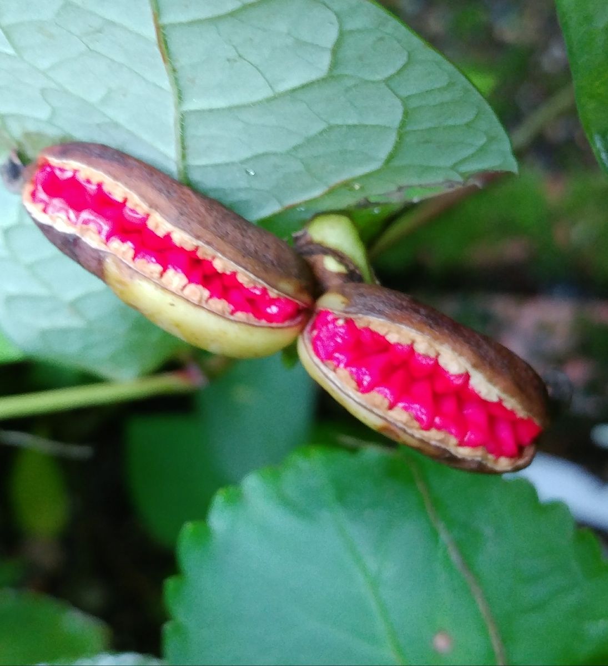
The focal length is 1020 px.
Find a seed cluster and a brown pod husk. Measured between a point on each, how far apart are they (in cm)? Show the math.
Seed cluster: at (151, 244), depth ≈ 12.3 cm
Brown pod husk: at (170, 250), depth ≈ 12.3 cm
Difference across the image ≈ 0.2 cm
Depth difference = 12.3 - 12.3 = 0.0 cm
Straight-line distance = √(difference across the image² + depth difference²) = √(0.2² + 0.0²) = 0.2 cm
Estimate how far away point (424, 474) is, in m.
0.145
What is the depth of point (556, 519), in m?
0.141
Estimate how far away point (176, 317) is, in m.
0.124
